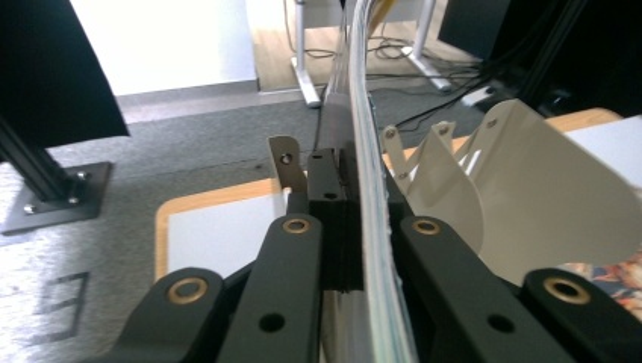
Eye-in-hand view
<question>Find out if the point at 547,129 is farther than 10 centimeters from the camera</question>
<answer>yes</answer>
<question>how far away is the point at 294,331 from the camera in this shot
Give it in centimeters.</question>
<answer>about 4.9 centimeters</answer>
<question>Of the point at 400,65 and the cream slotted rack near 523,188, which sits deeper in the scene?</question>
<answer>the point at 400,65</answer>
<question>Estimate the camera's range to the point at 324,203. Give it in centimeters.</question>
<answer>about 8.4 centimeters</answer>
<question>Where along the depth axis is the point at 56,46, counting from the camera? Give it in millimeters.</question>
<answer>about 935 millimeters</answer>
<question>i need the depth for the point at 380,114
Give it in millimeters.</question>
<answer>about 1678 millimeters</answer>
